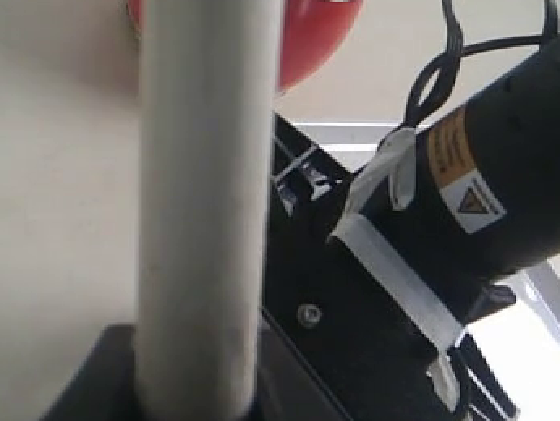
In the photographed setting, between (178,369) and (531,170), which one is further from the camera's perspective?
(531,170)

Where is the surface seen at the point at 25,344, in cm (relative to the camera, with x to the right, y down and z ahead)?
(-10.7, 5.6, 32.8)

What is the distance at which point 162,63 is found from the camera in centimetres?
7.2

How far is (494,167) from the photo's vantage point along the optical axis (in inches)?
9.24

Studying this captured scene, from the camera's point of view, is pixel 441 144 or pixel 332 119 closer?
pixel 441 144

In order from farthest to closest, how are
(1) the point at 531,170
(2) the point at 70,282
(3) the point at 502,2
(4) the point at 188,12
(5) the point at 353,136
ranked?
(3) the point at 502,2 > (5) the point at 353,136 > (2) the point at 70,282 > (1) the point at 531,170 > (4) the point at 188,12

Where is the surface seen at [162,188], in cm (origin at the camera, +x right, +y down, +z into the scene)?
(-1.1, -0.2, 7.6)

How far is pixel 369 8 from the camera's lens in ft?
2.179

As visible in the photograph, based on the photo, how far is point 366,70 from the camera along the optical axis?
60.3cm

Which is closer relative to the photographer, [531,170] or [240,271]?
[240,271]

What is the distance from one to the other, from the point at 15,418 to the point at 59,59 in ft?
0.700

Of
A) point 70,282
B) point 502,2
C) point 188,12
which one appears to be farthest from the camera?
point 502,2

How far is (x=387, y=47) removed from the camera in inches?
25.23

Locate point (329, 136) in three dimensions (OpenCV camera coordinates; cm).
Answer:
(3.1, -4.8, 51.7)

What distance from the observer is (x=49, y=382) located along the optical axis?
32.4 cm

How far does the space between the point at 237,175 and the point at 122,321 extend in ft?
0.975

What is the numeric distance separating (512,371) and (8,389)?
0.971 ft

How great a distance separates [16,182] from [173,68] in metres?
0.323

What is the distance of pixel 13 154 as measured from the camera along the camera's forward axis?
38.1cm

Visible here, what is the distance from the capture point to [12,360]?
32.0 cm

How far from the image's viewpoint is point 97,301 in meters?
0.359

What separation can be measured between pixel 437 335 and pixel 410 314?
10 mm

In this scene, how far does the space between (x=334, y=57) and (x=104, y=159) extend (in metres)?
0.239
